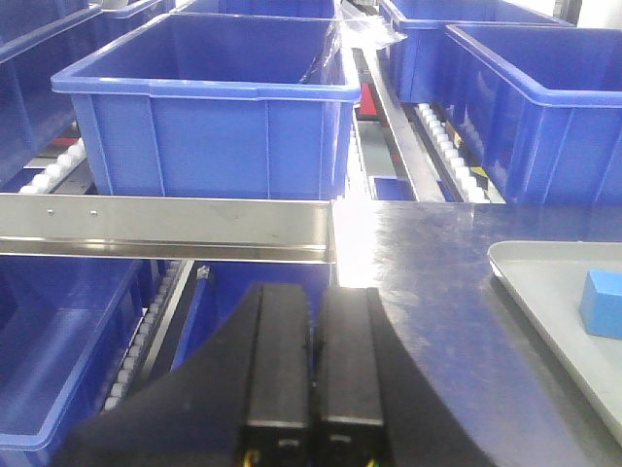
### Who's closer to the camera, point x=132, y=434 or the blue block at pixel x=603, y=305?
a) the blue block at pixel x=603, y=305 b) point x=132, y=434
b

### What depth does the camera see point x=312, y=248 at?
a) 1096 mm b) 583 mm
b

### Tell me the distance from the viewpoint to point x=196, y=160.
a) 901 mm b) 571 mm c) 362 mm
b

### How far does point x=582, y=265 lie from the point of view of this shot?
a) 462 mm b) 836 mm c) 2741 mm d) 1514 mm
a

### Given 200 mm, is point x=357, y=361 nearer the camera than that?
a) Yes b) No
a

